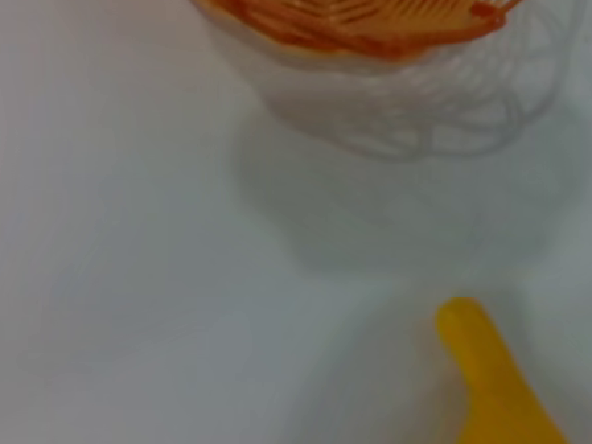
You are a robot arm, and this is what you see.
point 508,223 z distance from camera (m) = 0.221
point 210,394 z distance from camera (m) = 0.201
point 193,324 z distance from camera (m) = 0.204
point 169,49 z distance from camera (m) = 0.222
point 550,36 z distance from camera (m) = 0.237
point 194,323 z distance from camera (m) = 0.204
